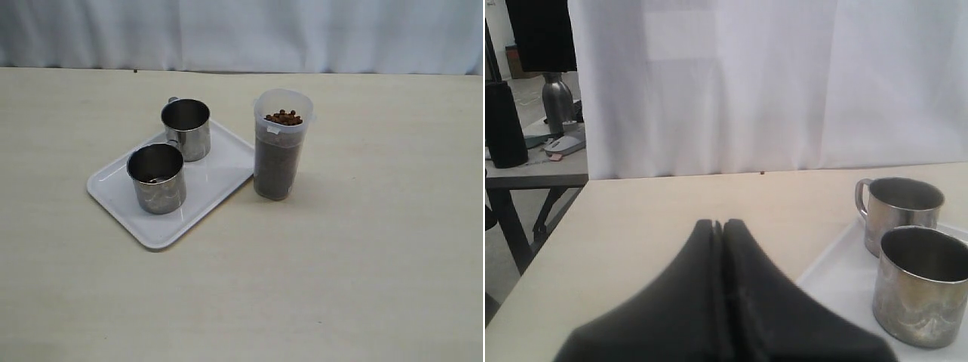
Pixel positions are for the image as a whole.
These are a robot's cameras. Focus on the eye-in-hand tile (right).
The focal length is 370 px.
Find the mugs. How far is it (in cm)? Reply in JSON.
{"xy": [922, 283], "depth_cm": 30.5}
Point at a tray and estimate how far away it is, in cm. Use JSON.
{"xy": [836, 283], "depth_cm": 41.7}
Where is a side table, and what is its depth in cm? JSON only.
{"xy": [530, 161], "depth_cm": 80.0}
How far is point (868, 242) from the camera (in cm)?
47.1
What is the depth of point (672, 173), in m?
0.693
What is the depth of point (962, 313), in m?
0.319
